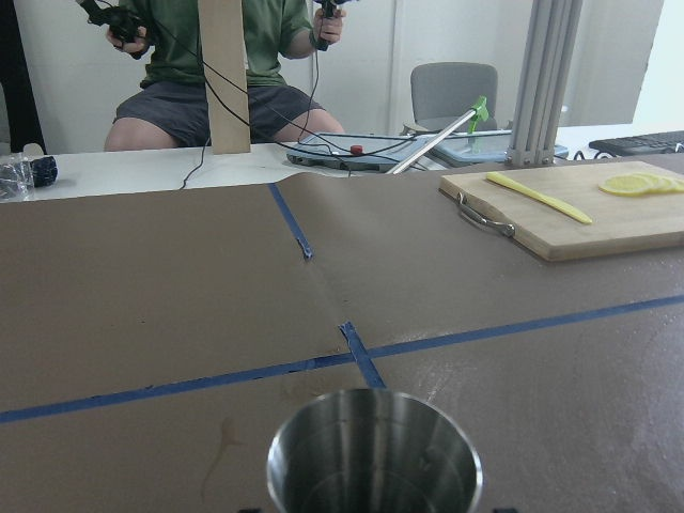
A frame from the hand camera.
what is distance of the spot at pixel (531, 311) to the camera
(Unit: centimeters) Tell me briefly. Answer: The estimated depth of the spot at pixel (531, 311) from the camera is 38.8 cm.
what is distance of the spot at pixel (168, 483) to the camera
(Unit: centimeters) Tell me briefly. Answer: The estimated depth of the spot at pixel (168, 483) from the camera is 24.3 cm.
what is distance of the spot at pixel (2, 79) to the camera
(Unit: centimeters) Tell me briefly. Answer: The estimated depth of the spot at pixel (2, 79) from the camera is 203.2 cm.
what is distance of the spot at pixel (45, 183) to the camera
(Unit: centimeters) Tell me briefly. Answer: The estimated depth of the spot at pixel (45, 183) from the camera is 97.8 cm.
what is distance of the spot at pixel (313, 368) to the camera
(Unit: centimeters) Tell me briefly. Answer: The estimated depth of the spot at pixel (313, 368) from the camera is 32.4 cm.
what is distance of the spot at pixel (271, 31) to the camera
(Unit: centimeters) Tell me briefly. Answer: The estimated depth of the spot at pixel (271, 31) from the camera is 158.5 cm.
